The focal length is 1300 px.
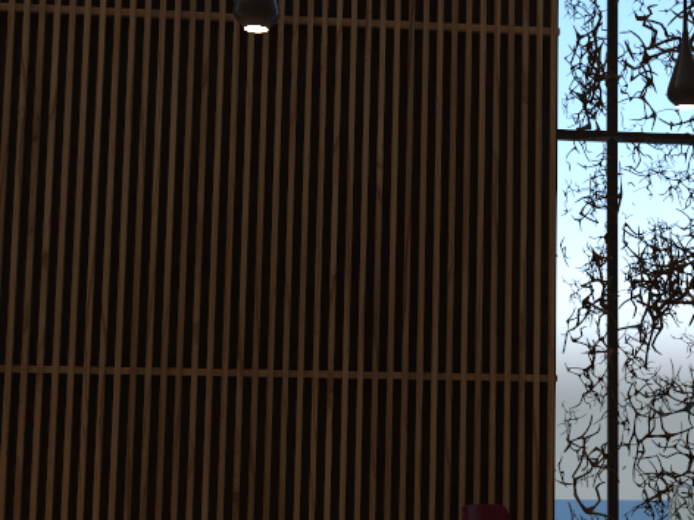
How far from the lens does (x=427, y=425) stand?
274 inches

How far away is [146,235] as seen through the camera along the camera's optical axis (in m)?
7.05

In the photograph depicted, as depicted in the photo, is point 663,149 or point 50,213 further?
point 663,149

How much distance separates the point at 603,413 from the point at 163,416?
247 cm

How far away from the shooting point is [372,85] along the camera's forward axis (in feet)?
23.5

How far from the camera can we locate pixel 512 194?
7.05 meters

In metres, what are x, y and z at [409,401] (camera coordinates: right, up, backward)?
(0.34, -0.76, -6.97)

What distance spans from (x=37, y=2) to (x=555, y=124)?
2.86 meters

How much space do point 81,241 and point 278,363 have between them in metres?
1.22

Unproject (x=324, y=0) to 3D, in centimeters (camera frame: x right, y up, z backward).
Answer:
(-12, 141, -715)

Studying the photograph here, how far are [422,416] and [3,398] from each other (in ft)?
7.11

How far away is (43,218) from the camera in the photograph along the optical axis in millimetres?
7049

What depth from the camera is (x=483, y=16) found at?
7.15 m

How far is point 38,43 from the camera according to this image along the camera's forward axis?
7102 millimetres

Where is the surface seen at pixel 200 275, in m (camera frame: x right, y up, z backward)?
(-0.77, -0.08, -6.97)

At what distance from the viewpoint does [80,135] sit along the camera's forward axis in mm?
7047

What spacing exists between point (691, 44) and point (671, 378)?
6.26ft

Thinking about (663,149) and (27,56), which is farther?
(663,149)

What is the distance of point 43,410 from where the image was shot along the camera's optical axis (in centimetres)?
694

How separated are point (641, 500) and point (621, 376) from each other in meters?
0.71
